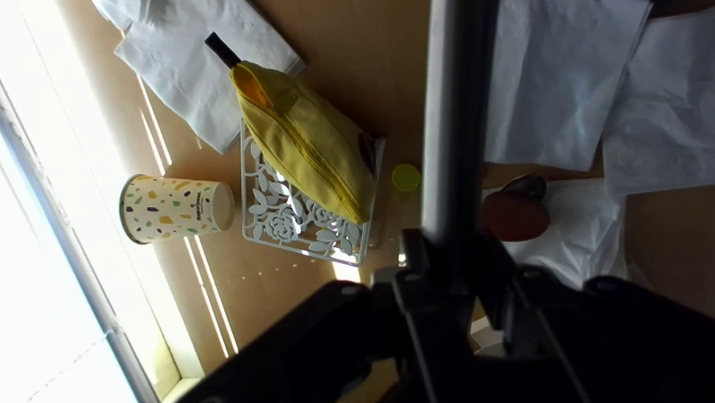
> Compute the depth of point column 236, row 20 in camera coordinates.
479 millimeters.
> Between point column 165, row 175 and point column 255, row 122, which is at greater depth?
Point column 165, row 175, it's more distant.
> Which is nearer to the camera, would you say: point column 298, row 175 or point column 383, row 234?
That's point column 298, row 175.
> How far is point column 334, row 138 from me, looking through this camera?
Roughly 434 millimeters.
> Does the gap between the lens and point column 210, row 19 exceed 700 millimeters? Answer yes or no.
no
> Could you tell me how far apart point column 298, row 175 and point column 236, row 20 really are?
Roughly 183 millimeters in a straight line.
